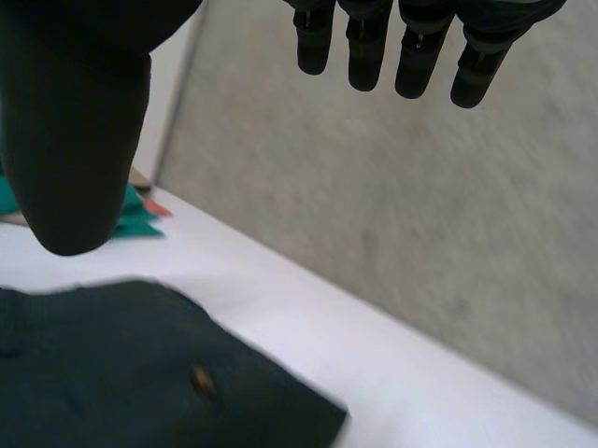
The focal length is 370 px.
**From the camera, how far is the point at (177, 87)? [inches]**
Close to 36.0 in.

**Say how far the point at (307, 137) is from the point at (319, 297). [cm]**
approx 31.8 cm

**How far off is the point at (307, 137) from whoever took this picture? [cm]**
Roughly 73.5 cm.

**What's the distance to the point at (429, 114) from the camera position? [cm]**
That's 61.3 cm.

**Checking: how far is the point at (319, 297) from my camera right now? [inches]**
Looks like 24.0 in.

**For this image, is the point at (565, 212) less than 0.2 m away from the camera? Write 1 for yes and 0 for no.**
0

